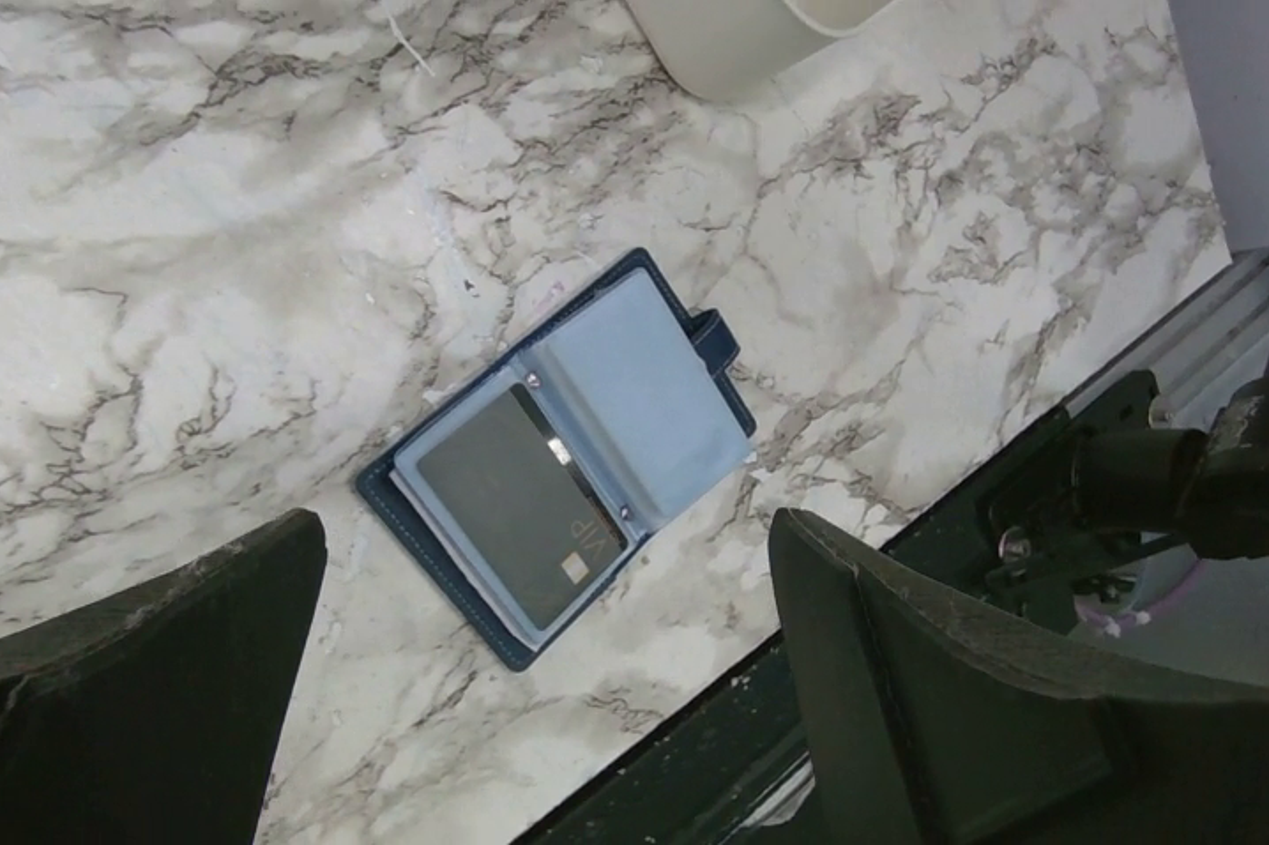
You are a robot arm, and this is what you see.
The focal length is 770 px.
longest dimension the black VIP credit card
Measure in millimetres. 85
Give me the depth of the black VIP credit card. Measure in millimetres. 297
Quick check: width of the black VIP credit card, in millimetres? 52
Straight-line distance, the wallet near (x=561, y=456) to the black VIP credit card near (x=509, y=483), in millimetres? 24
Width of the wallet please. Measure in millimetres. 99
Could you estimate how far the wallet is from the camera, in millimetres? 308
